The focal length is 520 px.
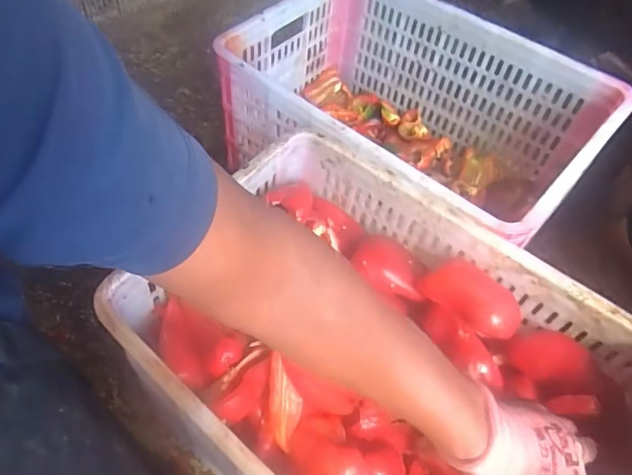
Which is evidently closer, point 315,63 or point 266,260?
point 266,260

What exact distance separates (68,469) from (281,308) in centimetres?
16.0

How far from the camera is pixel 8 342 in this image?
0.353 m

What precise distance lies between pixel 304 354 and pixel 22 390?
19.4 centimetres

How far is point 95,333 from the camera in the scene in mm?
798

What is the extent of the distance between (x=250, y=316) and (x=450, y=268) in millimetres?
326

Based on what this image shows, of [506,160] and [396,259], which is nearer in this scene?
[396,259]

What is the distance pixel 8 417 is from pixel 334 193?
0.487 metres

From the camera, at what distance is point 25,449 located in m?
0.314

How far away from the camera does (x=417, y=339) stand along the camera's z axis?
37.4 centimetres

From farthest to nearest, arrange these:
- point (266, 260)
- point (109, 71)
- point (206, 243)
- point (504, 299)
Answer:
point (504, 299), point (266, 260), point (206, 243), point (109, 71)

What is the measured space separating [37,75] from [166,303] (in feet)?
1.587

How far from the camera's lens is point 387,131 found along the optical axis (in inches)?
40.24

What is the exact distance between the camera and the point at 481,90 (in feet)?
2.980

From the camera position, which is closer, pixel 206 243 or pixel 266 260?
pixel 206 243

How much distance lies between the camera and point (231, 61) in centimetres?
74.2

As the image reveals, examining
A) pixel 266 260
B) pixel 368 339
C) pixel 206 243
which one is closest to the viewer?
pixel 206 243

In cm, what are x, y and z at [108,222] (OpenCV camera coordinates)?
(-8.9, -0.6, 21.5)

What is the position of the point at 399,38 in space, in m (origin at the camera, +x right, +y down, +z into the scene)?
(0.150, -0.363, 0.950)

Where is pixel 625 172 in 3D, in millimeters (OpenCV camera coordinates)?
(524, -114, 944)

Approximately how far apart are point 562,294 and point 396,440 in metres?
0.231

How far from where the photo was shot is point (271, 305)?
329 mm

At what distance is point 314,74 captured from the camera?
1.025 meters
